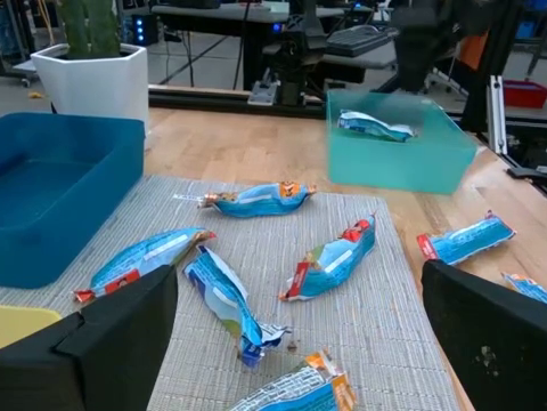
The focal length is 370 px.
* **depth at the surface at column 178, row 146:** 0.581 m
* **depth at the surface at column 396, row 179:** 0.496 m
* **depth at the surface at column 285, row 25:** 0.676 m
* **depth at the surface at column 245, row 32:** 1.072 m
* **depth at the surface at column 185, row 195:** 0.452 m
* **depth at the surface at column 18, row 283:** 0.298 m
